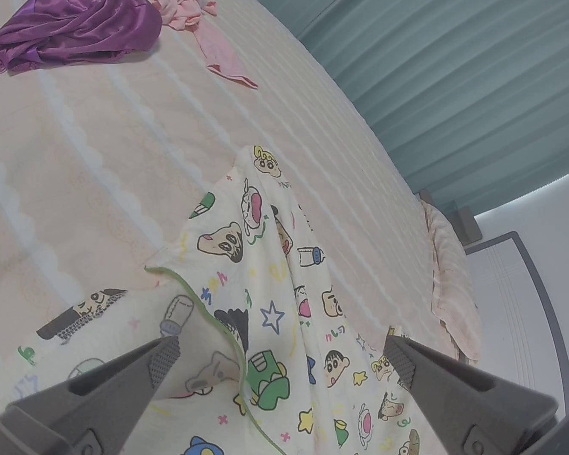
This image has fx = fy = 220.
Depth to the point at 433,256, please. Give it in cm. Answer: about 78.6 cm
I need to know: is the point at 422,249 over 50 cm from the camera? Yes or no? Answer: yes
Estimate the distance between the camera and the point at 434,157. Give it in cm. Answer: about 117.6 cm
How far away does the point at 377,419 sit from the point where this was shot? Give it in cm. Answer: about 23.2 cm
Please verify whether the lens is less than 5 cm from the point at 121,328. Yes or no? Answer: no
